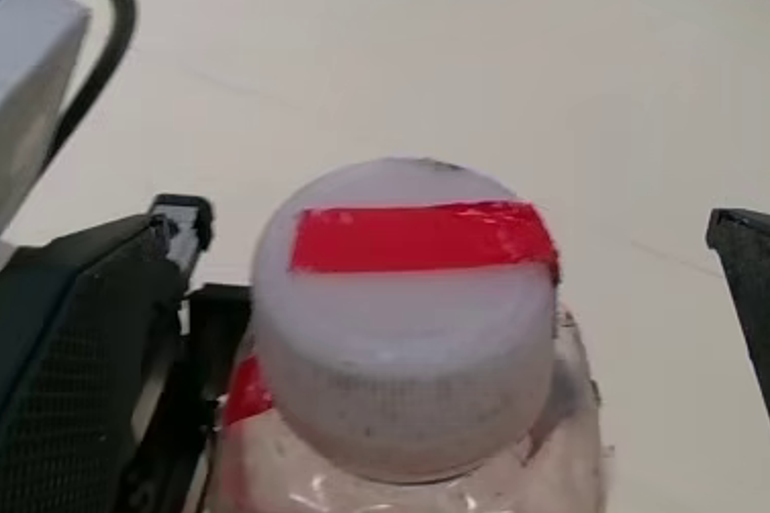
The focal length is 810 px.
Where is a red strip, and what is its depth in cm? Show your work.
Pixel: (480, 234)
Opposite edges: (297, 235), (553, 241)
Size in pixels = √((553 − 297)² + (241 − 235)²) = 256 px
Real size ≈ 3.0 cm
Depth = focal length × real size ÷ size in pixels = 810 × 3.0 ÷ 256 = 9.5 cm
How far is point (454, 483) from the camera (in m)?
0.10
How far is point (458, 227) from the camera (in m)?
0.10
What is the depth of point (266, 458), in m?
0.11
